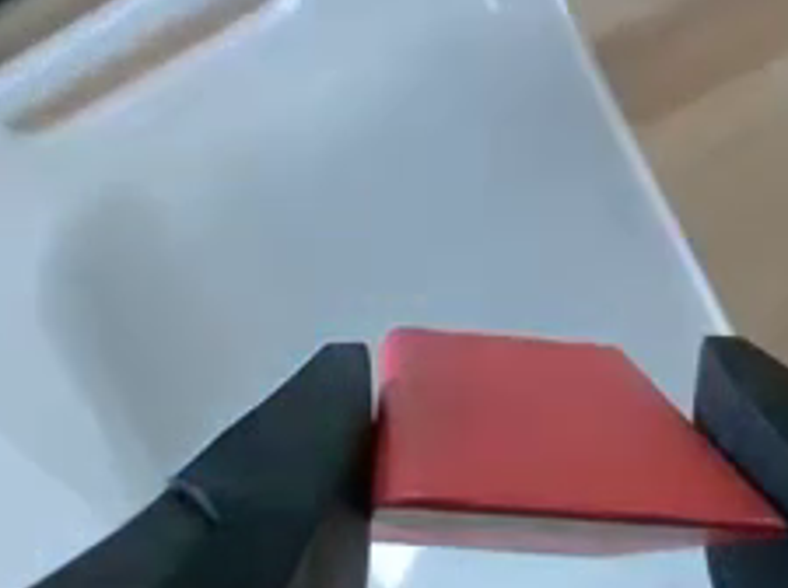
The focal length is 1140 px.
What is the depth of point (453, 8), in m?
0.243
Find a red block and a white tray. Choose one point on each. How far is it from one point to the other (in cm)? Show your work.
Red block: pixel (548, 460), depth ≈ 8.7 cm
White tray: pixel (306, 159), depth ≈ 25.4 cm
Difference across the image ≈ 4.8 cm
Depth difference = 25.4 - 8.7 = 16.7 cm
Straight-line distance = √(difference across the image² + depth difference²) = √(4.8² + 16.7²) = 17.4 cm
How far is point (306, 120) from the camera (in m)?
0.254
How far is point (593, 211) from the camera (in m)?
0.241
